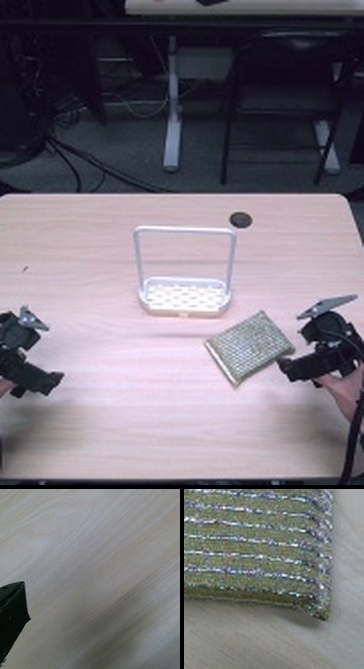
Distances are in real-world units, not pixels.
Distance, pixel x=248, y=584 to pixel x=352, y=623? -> That's roughly 1.7 in.
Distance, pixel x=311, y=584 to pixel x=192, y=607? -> That's roughly 1.8 in.
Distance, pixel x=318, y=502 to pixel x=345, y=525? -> That's roughly 0.6 in.
